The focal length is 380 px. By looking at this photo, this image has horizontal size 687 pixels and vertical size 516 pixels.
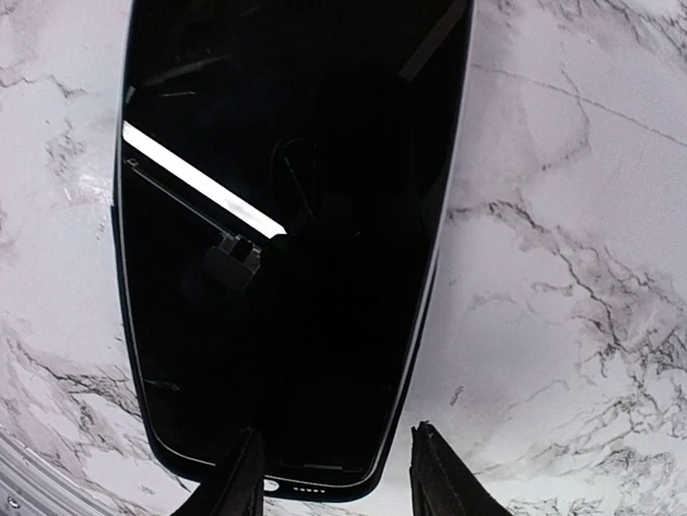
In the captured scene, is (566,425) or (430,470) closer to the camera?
(430,470)

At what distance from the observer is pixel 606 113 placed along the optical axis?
8.4 centimetres

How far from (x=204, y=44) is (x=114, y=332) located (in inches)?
3.45

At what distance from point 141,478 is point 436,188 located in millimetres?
153

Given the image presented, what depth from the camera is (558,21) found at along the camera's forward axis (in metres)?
0.077

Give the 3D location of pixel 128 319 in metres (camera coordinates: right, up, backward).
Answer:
(-0.060, -0.017, -0.092)

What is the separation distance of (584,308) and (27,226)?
0.179 metres

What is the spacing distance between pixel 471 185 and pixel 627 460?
0.156 metres

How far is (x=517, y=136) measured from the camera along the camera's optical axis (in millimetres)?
87

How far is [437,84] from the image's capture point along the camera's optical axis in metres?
0.079

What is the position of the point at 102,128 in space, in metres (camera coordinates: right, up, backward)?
(-0.066, 0.036, -0.084)

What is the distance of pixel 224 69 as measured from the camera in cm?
7.6

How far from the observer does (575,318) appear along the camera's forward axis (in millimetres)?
101

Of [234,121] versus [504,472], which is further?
[504,472]

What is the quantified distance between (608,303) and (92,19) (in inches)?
7.03

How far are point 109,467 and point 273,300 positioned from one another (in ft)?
0.378

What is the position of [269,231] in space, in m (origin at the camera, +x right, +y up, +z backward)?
(-0.017, 0.006, -0.086)

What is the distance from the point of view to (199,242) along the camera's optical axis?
0.086 meters

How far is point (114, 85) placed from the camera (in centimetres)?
8.1

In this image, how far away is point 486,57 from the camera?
0.081 m

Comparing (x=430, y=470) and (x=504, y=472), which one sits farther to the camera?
(x=504, y=472)
